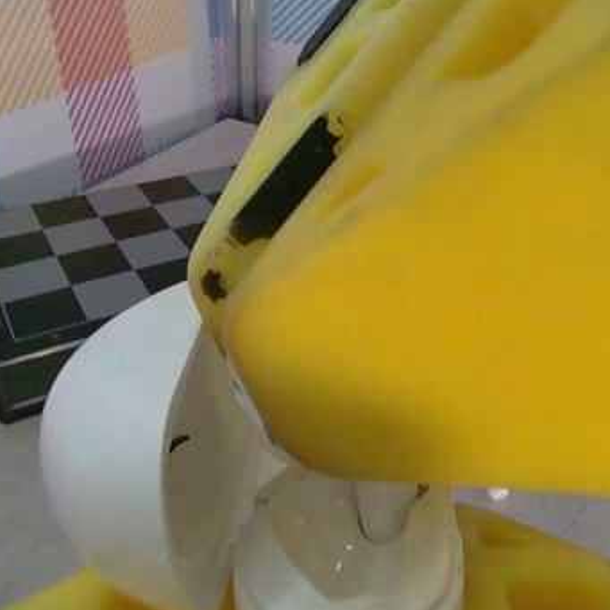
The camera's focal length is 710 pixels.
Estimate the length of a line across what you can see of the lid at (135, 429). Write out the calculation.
Actual size ~ 2.6 cm
Edges: (87, 342), (224, 589)
Apparent size = sqrt((224 - 87)**2 + (589 - 342)**2) = 282 px
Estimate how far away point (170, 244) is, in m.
0.480
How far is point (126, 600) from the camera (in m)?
0.067
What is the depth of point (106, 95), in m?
0.661
